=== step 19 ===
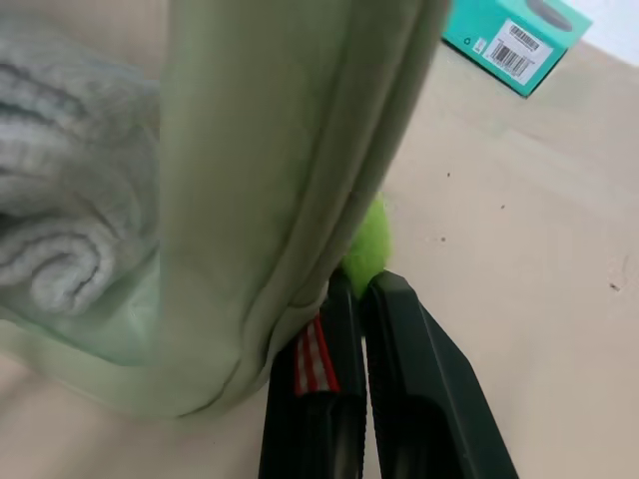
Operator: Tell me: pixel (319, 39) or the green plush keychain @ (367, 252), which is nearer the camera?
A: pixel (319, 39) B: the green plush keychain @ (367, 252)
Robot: A: pixel (319, 39)
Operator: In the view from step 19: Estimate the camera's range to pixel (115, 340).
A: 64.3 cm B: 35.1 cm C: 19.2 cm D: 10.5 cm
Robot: D: 10.5 cm
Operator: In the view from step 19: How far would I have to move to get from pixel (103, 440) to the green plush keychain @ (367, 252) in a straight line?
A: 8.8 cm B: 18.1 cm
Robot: A: 8.8 cm
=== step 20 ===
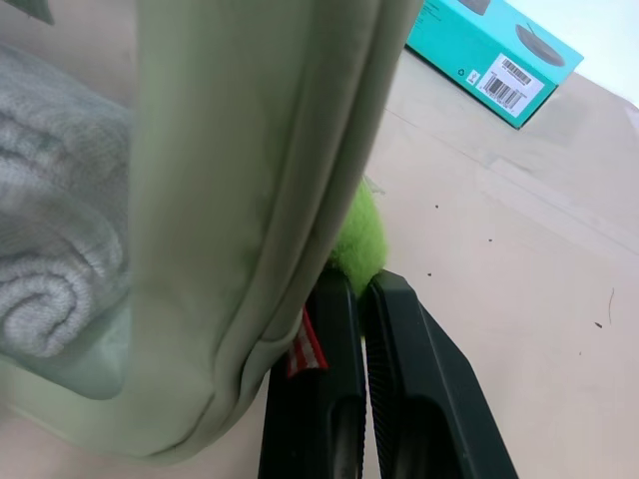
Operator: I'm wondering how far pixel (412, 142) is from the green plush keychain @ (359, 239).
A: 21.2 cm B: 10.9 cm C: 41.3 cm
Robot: A: 21.2 cm
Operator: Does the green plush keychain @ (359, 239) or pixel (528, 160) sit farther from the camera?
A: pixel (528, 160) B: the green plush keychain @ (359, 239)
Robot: A: pixel (528, 160)
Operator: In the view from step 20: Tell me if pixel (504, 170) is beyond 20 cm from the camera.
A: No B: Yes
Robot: B: Yes
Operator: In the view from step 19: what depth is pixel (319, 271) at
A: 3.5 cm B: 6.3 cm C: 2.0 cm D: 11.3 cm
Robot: B: 6.3 cm
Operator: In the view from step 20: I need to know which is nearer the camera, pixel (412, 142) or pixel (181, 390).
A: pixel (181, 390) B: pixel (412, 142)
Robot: A: pixel (181, 390)
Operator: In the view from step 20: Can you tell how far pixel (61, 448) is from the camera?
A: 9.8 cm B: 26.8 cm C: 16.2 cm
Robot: A: 9.8 cm
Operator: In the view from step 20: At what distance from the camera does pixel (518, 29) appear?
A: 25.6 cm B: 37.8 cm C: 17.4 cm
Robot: B: 37.8 cm
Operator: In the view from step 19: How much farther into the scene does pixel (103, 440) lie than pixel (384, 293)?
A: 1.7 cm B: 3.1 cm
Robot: B: 3.1 cm
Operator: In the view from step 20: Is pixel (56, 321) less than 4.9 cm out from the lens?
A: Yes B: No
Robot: B: No
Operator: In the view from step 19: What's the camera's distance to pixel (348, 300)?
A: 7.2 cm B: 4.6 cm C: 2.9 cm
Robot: A: 7.2 cm
